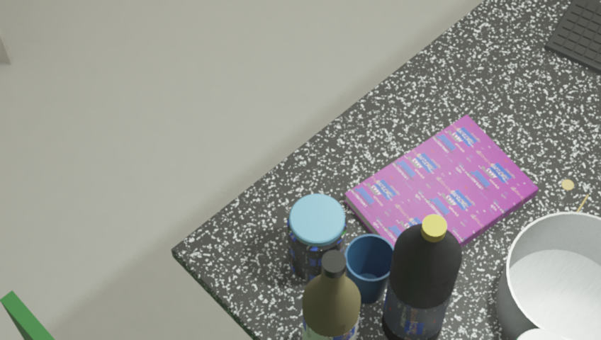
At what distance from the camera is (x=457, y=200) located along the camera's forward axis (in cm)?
161.9

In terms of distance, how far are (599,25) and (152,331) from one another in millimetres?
1212

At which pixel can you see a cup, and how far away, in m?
(369, 265), 1.560 m

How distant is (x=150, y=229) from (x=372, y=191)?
1.031 m

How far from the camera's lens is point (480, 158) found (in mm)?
1657

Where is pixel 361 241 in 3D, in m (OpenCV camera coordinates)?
(0.087, 0.102, 1.503)

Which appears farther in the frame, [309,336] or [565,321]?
[565,321]

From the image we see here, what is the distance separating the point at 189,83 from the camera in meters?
2.753

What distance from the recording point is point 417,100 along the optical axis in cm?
174.3

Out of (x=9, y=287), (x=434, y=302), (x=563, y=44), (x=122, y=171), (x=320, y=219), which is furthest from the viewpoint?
(x=122, y=171)

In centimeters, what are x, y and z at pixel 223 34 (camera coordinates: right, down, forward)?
(-20.8, -36.6, 283.6)

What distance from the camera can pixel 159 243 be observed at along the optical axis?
2.517 meters

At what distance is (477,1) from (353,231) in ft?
4.754

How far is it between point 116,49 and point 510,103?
1.375 m

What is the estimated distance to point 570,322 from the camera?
5.051ft

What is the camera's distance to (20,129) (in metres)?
2.681

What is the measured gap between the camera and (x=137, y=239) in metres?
2.522

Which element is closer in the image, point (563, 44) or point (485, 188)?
point (485, 188)
